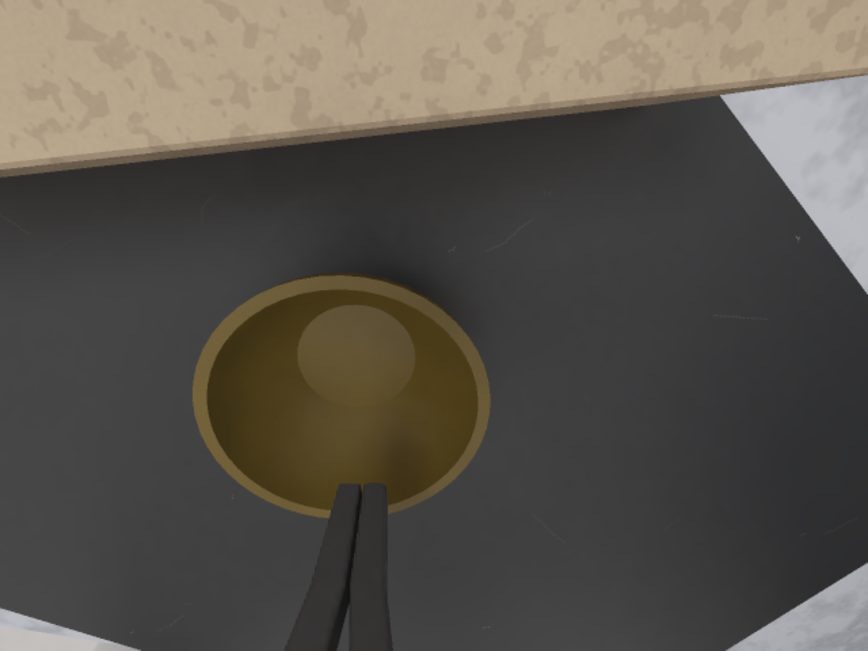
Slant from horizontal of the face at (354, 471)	65°
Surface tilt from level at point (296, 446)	62°
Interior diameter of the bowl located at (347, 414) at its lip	3.3 inches
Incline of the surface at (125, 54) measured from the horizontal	0°
